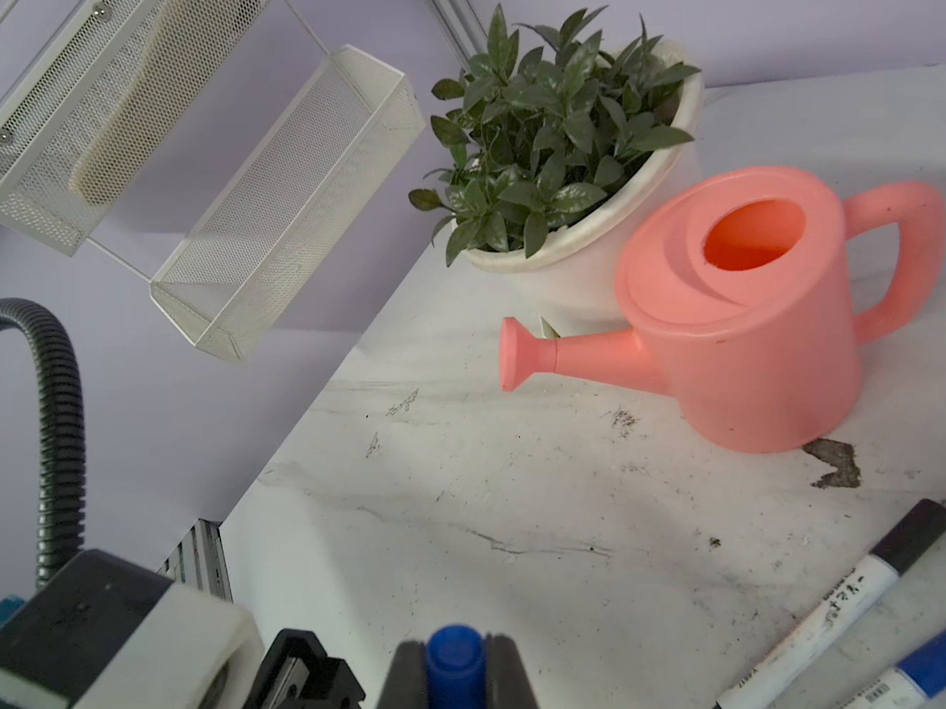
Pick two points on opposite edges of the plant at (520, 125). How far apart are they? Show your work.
Actual size ≈ 16.2 cm
Opposite edges: (413, 204), (647, 34)
Size in the image = √((647 − 413)² + (204 − 34)²) = 289 px
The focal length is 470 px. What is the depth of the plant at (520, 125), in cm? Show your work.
Depth = focal length × actual size ÷ size in the image = 470 × 16.2 ÷ 289 = 26.3 cm
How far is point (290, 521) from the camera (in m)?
0.545
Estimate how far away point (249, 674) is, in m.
0.118
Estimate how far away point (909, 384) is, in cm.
24.9
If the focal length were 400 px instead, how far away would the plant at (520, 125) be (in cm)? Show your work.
Depth = focal length × actual size ÷ size in the image = 400 × 16.2 ÷ 289 = 22.4 cm
